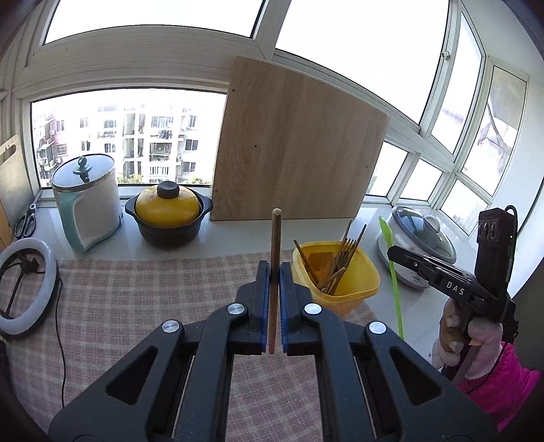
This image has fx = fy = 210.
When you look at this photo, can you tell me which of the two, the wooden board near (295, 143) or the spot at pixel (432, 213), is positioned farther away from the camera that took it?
the spot at pixel (432, 213)

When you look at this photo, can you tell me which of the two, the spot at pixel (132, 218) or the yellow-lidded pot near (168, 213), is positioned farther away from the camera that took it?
the spot at pixel (132, 218)

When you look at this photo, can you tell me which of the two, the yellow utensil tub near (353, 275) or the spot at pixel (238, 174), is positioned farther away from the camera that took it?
the spot at pixel (238, 174)

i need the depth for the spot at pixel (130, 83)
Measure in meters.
0.327 m

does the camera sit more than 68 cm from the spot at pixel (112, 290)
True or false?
false

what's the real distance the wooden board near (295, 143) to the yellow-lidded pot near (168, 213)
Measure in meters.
0.351 m

